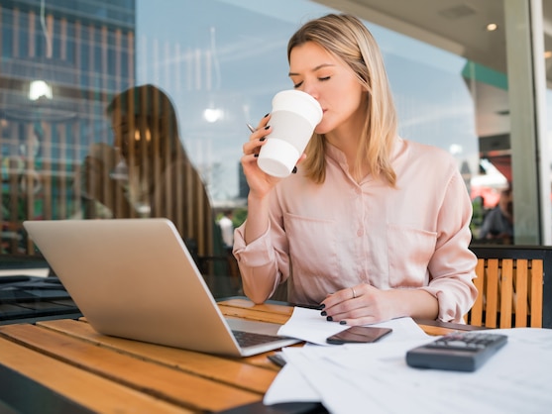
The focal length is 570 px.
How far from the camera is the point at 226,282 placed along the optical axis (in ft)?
9.10

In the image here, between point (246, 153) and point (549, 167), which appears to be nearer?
point (246, 153)

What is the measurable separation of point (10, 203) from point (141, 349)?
4.50 ft

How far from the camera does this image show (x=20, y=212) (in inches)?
74.9

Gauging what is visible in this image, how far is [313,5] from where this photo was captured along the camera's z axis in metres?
3.29

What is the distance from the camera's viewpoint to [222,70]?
9.76ft

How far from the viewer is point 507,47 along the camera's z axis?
360 centimetres

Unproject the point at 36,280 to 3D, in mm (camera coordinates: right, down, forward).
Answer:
(-693, 213, 1625)

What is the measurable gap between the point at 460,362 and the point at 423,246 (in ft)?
2.33

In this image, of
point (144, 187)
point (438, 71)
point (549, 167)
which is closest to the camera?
point (144, 187)

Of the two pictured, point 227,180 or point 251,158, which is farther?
point 227,180

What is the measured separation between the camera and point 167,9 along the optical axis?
2.65m

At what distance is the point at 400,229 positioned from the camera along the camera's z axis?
1253 millimetres

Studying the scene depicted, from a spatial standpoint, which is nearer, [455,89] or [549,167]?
[549,167]

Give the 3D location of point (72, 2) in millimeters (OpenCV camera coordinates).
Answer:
(-780, -785, 2161)

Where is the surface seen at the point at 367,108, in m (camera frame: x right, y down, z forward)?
(0.22, -0.24, 1.39)

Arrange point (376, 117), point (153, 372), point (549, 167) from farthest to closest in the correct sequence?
point (549, 167) > point (376, 117) > point (153, 372)

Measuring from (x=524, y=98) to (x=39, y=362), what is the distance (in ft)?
11.5

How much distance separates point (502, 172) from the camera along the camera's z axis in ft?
12.5

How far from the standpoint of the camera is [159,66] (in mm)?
2577

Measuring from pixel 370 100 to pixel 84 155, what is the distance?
4.25 ft

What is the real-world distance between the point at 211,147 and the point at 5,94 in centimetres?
118

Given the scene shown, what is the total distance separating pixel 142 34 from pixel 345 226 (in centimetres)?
165
